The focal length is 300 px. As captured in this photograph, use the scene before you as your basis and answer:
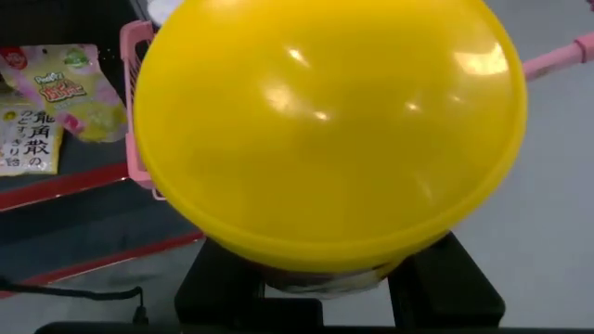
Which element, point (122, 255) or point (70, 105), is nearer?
point (70, 105)

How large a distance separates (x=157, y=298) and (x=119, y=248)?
0.21m

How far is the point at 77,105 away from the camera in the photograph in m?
0.57

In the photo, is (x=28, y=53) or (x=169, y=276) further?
(x=169, y=276)

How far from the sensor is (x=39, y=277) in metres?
0.93

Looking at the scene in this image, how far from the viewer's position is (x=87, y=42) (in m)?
0.54

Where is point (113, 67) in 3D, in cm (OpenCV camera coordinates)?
(-33.5, -19.0, 56.2)

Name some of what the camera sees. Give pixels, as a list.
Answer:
- yellow lid (325,121)

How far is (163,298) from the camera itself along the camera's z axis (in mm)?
1004

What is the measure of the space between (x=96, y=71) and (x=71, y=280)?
0.81 m

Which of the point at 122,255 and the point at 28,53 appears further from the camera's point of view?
the point at 122,255

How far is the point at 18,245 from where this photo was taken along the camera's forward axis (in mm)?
945

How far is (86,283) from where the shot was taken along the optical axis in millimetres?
996

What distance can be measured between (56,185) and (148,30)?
37.8 centimetres

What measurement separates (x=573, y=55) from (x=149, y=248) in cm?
108.3

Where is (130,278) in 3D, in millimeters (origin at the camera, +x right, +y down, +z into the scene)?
(-549, 366, 1017)

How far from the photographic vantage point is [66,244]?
0.95m

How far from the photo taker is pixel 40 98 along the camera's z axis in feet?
1.81
